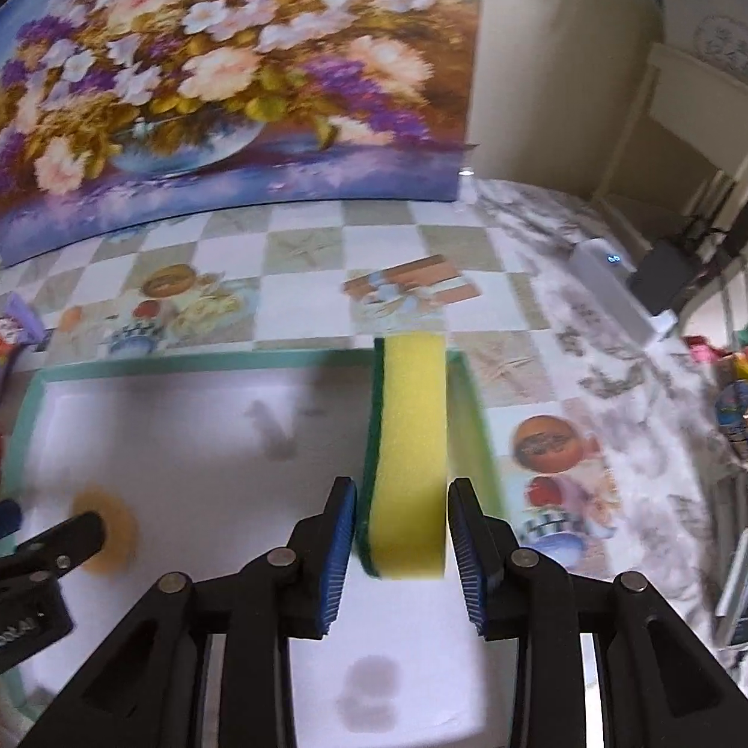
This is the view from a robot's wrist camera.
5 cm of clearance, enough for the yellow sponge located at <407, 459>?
yes
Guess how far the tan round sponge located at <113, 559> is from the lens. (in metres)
0.134 m
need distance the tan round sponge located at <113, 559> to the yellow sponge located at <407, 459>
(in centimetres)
16.4 cm
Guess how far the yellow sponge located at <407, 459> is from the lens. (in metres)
0.120 m
